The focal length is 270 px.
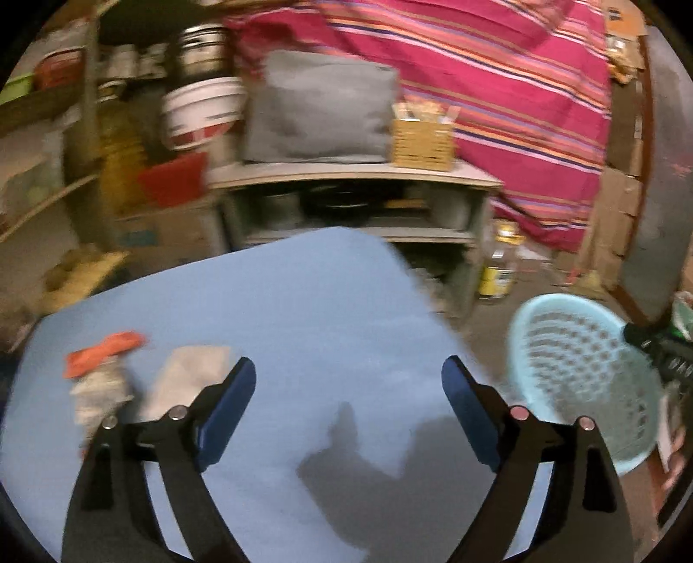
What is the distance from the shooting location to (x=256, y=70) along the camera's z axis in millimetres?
762

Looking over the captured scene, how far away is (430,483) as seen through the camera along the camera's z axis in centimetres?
14.4

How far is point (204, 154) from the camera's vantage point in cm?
60.9

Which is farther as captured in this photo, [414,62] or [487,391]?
[414,62]

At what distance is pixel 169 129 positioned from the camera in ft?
2.21

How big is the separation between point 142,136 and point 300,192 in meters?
0.67

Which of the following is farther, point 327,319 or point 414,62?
point 414,62

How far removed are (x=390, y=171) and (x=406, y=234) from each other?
221 millimetres

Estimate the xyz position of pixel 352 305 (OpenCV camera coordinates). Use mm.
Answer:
(6, 25, 305)

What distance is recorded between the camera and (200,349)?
0.758 feet

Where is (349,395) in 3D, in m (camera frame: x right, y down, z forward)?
(0.002, 0.094, 0.213)

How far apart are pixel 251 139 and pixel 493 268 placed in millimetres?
1016

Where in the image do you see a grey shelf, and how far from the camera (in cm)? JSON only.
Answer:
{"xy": [357, 173], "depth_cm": 60.7}

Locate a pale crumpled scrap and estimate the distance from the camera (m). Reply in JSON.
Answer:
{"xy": [187, 381], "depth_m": 0.198}

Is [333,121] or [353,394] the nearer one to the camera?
[353,394]

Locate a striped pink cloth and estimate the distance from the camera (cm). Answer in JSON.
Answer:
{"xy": [498, 79], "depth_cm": 68.8}

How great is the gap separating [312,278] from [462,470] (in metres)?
0.28

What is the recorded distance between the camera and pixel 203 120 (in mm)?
657

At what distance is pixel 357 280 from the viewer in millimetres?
344

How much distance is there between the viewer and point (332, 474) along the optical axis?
157mm
